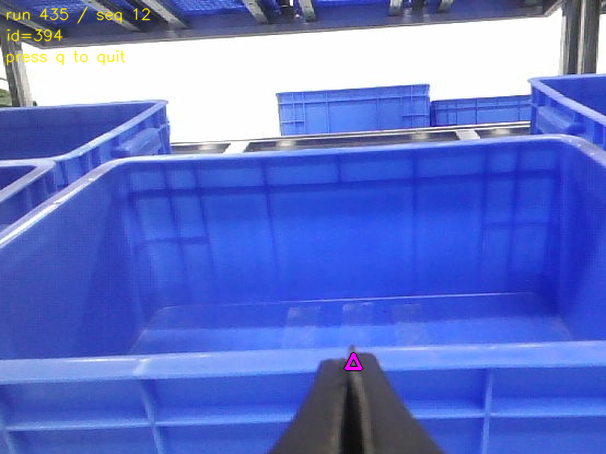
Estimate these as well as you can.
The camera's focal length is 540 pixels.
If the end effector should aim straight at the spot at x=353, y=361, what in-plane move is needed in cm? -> right: 0 and up: 1
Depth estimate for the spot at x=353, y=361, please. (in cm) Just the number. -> 11
